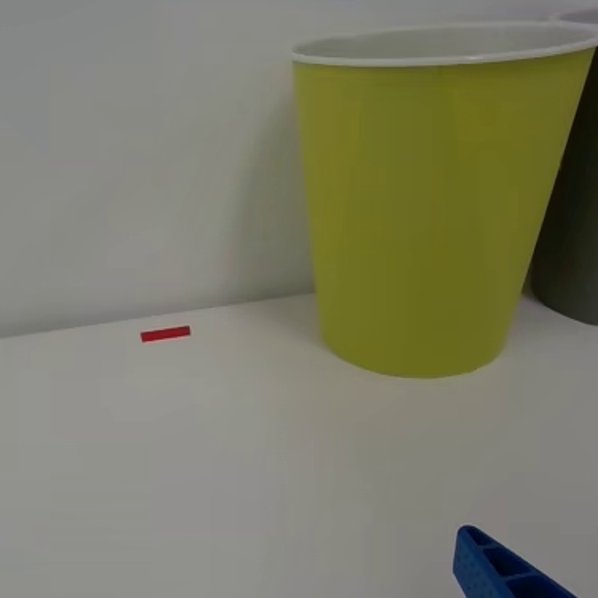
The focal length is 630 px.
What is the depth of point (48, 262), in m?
0.58
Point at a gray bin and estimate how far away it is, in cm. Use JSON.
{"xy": [576, 243], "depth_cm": 52.0}
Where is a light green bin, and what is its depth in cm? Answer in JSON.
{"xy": [426, 219], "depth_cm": 41.1}
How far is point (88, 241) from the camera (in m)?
0.58
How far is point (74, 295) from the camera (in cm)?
60.5
